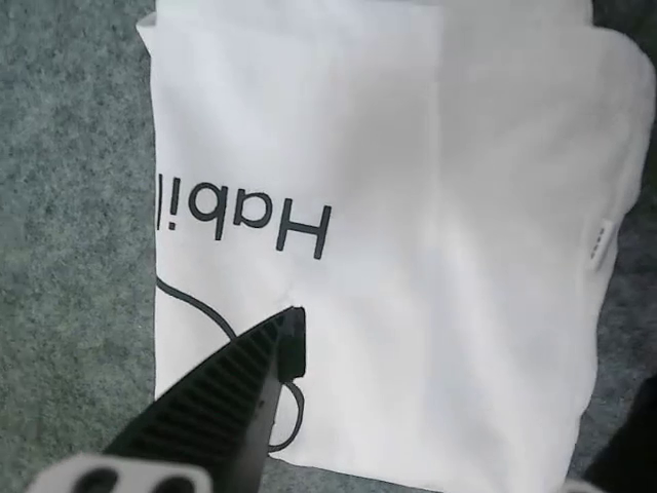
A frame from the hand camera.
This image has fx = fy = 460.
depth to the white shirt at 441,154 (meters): 0.16
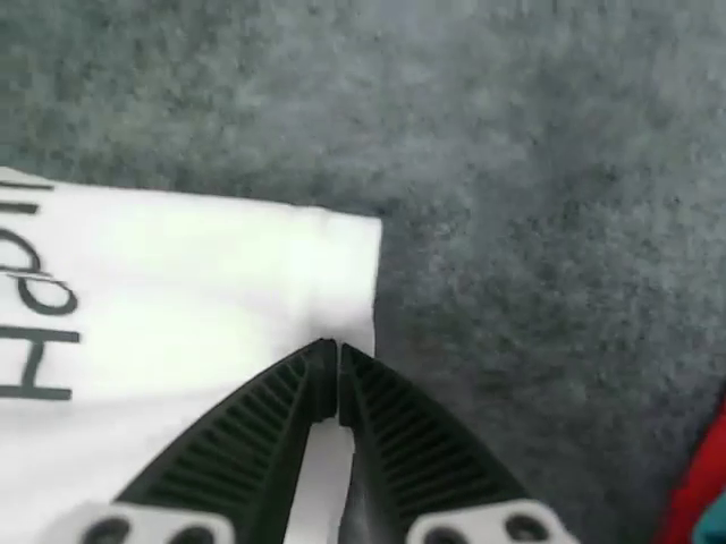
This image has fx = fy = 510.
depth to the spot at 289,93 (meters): 0.14
